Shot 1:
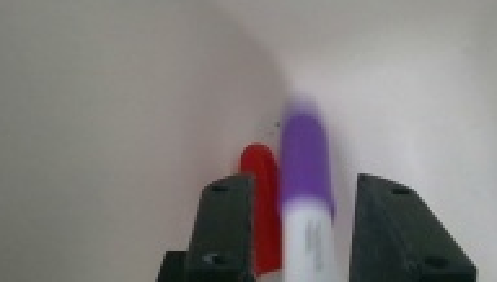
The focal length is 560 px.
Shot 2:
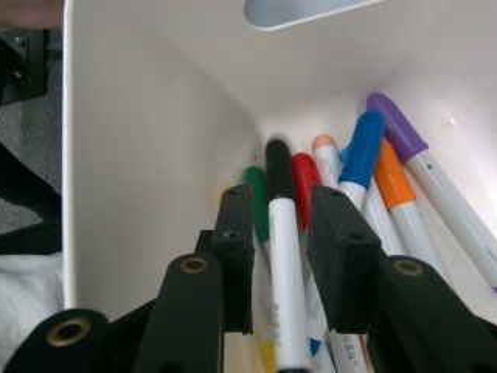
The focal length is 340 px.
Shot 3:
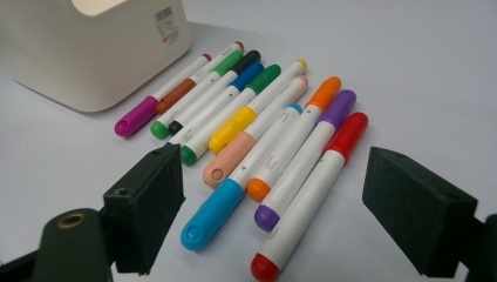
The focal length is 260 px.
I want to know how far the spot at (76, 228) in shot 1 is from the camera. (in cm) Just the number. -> 10.2
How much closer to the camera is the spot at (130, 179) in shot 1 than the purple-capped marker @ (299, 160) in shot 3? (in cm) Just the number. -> 4.8
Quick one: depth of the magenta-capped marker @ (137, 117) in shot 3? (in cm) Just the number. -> 23.7
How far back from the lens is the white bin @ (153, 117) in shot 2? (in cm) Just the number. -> 12.2
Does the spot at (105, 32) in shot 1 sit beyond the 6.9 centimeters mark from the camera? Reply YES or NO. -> YES
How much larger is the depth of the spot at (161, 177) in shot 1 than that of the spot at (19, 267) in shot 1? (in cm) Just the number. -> 6.0
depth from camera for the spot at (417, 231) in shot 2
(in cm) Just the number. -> 18.3
